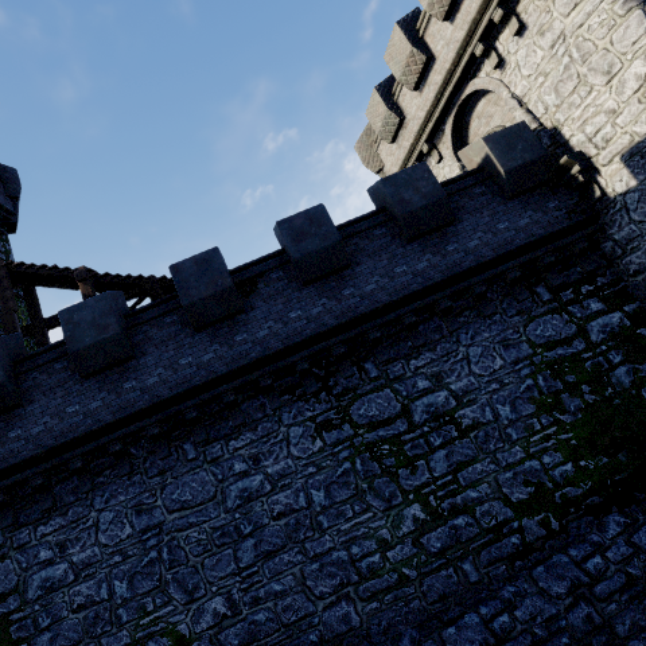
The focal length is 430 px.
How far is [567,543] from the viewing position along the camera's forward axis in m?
10.0

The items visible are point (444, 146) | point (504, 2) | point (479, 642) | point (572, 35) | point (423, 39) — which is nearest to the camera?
point (479, 642)

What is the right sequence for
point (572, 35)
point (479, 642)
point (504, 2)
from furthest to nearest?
point (504, 2) > point (572, 35) > point (479, 642)

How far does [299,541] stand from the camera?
9982mm

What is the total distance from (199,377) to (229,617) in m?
5.42

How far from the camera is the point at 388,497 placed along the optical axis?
10.3m

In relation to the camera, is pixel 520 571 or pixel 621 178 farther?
pixel 621 178

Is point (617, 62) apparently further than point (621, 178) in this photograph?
No

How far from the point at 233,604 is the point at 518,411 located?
8.11 meters

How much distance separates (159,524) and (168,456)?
60.8 inches

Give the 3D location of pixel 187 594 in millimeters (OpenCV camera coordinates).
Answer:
(-3109, 6199, 9608)

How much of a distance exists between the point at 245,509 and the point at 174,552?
191 centimetres

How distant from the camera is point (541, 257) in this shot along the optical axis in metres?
11.7

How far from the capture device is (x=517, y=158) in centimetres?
1180

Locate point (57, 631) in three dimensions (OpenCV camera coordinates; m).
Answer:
(-6.04, 7.01, 9.32)

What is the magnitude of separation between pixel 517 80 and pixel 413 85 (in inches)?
154

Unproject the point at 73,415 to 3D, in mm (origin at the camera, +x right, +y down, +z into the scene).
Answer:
(-6183, 2283, 10199)

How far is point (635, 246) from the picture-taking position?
37.4 ft

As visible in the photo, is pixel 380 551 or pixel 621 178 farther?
pixel 621 178

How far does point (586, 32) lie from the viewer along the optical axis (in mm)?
10663

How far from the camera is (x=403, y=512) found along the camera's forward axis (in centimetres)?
1021

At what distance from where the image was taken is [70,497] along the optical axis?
10.1 m

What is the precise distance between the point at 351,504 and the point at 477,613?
3.31 m
